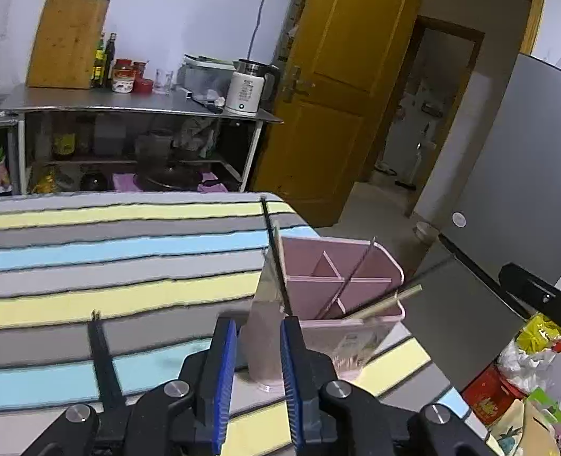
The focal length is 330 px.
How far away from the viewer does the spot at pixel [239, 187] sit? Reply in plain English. The camera sees the spot at pixel [239, 187] at a depth of 155.7 cm.
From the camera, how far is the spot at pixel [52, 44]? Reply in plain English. From where the picture was taken, the spot at pixel [52, 44] is about 99.1 cm away.
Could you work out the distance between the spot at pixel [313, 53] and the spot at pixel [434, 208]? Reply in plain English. The actual distance between the spot at pixel [313, 53] and the spot at pixel [434, 208] is close to 208.7 cm.
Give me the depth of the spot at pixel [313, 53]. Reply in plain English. The camera depth at the spot at pixel [313, 53] is 143.1 cm.
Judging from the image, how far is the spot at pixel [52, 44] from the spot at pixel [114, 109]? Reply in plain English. The distance from the spot at pixel [52, 44] to the spot at pixel [114, 109] is 55.8 cm.
